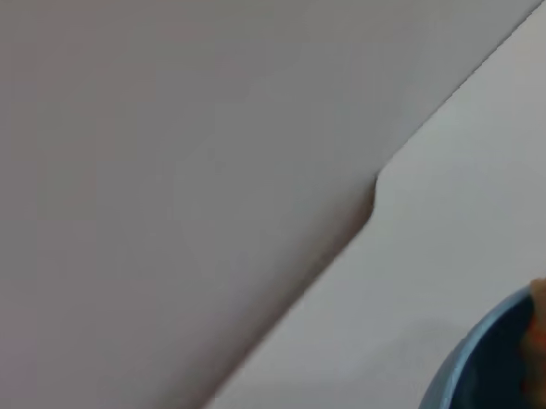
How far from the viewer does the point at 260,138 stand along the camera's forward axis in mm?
322

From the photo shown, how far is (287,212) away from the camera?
1.239 feet

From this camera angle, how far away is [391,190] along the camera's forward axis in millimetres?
438

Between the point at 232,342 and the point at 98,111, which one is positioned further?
the point at 232,342

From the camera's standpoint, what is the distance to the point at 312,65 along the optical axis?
0.329 m

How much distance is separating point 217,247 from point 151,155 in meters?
0.088

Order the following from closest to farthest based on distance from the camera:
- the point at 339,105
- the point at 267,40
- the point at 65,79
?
the point at 65,79 < the point at 267,40 < the point at 339,105

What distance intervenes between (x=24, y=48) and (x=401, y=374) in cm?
27.2

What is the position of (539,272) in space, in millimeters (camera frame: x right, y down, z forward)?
(173, 44, 371)

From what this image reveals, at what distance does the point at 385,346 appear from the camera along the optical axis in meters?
0.360

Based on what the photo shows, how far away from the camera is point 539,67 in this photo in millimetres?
495

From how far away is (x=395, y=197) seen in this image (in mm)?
433

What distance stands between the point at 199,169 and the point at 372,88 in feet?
0.507

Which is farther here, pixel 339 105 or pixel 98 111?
pixel 339 105

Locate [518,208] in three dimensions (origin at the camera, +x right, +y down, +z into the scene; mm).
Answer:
(174, 3, 406)

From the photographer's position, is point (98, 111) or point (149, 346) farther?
point (149, 346)

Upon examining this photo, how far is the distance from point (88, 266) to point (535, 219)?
29.9cm

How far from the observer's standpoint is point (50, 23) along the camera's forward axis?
0.205 m

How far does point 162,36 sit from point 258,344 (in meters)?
0.251

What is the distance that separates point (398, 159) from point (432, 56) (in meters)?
0.082

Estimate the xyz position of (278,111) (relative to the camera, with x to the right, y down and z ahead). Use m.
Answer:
(0.003, -0.053, 0.324)

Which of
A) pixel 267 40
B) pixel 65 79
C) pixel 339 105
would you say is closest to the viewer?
pixel 65 79

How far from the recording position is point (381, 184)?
0.444 meters
